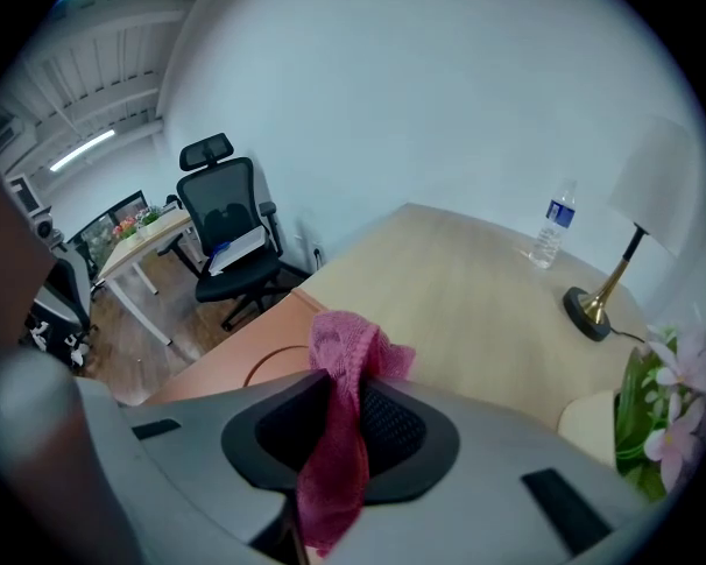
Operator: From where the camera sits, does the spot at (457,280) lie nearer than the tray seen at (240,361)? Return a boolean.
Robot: false
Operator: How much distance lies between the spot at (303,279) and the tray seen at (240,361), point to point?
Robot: 134.9 cm
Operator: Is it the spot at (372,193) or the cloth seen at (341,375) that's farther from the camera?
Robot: the spot at (372,193)
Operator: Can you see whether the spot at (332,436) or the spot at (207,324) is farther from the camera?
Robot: the spot at (207,324)
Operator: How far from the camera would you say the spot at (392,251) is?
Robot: 38.0 cm
